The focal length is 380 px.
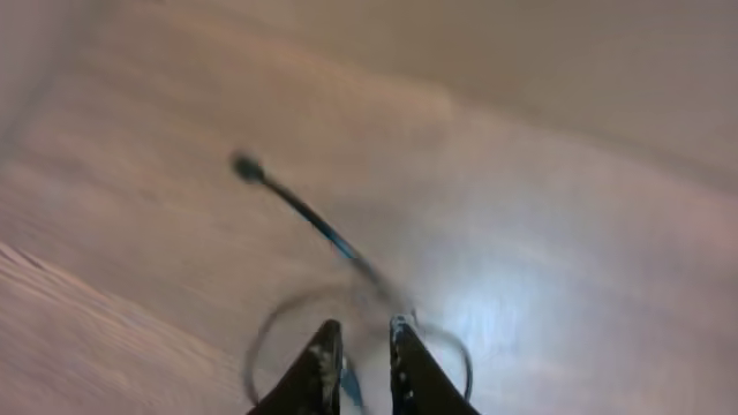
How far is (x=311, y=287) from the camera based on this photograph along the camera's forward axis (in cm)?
41.5

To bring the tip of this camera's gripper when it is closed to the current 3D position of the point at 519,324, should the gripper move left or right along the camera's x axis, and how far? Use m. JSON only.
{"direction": "right", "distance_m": 0.157}

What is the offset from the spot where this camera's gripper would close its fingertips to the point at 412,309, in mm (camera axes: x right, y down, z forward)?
(46, 75, 307)

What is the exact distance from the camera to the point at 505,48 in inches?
18.81

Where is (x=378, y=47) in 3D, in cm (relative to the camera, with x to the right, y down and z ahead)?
(1.1, -21.1, 49.0)

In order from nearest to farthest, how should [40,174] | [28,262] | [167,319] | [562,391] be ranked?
[562,391]
[167,319]
[28,262]
[40,174]

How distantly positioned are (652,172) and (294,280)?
42.6 centimetres

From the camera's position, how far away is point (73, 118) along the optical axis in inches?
19.39

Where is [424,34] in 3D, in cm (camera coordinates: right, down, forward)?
(7.2, -22.9, 49.1)

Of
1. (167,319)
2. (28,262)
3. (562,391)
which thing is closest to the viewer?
(562,391)

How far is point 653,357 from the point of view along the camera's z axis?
37.5 cm

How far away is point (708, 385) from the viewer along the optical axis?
0.37m

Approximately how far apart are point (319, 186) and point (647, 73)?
1.400ft

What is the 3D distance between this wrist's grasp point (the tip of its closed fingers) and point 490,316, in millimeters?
336

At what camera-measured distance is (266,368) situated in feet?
1.29

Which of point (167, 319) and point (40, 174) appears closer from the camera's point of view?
point (167, 319)

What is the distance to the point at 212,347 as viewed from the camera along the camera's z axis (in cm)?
40.4

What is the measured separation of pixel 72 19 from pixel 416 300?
2.048ft

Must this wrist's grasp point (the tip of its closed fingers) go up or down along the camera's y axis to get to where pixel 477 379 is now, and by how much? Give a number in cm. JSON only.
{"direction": "down", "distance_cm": 14.1}

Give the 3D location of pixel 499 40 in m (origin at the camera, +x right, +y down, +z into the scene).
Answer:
(0.168, -0.217, 0.482)

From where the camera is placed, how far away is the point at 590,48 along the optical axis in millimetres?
472

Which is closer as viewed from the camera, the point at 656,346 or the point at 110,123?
the point at 656,346

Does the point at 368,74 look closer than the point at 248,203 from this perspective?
No

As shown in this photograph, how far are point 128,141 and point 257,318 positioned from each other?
0.945 feet

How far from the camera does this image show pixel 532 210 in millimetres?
423

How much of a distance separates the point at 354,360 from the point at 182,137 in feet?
1.13

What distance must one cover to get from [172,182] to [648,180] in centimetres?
56.3
